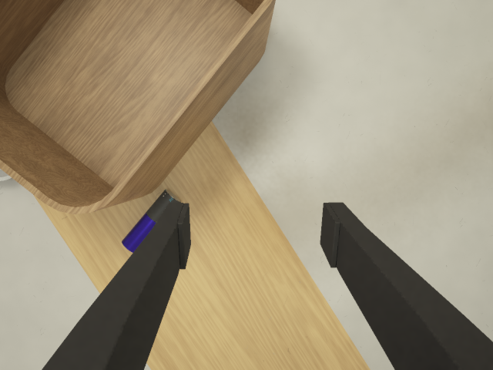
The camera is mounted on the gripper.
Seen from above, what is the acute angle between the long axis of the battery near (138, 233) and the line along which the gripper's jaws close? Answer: 50°
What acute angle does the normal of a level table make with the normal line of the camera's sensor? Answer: 3°
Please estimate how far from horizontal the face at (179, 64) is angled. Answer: 0°
